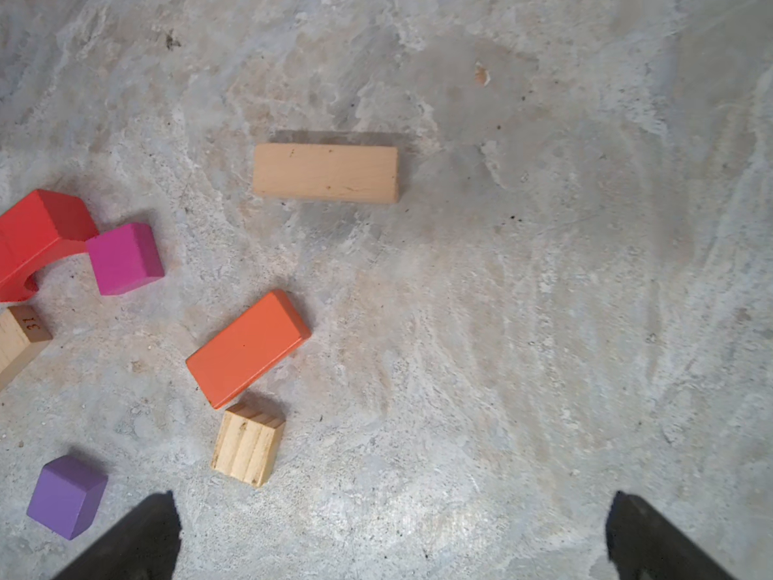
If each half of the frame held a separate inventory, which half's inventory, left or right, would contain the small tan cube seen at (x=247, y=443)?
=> Left
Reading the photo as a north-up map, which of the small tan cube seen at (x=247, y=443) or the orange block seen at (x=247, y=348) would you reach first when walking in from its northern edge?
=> The orange block
